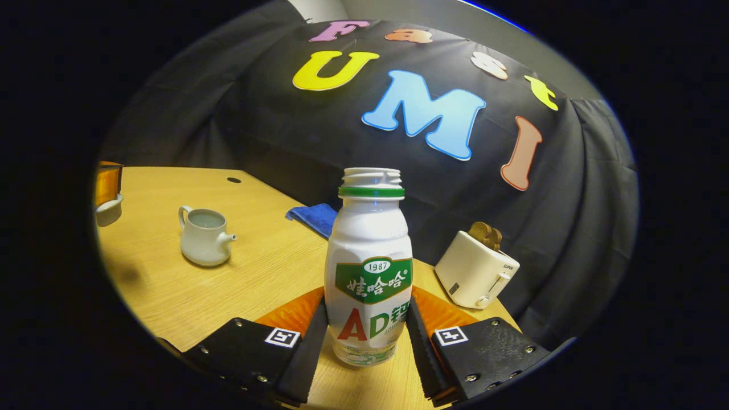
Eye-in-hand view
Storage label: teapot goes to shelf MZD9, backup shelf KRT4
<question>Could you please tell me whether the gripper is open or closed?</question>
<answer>The gripper is open, with its two fingers on either side of the bottle.</answer>
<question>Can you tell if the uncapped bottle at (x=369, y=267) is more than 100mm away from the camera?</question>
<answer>No</answer>
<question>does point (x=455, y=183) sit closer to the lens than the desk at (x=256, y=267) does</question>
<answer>No</answer>
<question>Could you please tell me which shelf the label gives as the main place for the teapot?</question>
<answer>The label gives shelf MZD9 for the teapot.</answer>
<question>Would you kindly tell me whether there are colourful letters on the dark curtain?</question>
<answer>Yes, there are.</answer>
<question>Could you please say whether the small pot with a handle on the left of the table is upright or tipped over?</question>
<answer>It is upright.</answer>
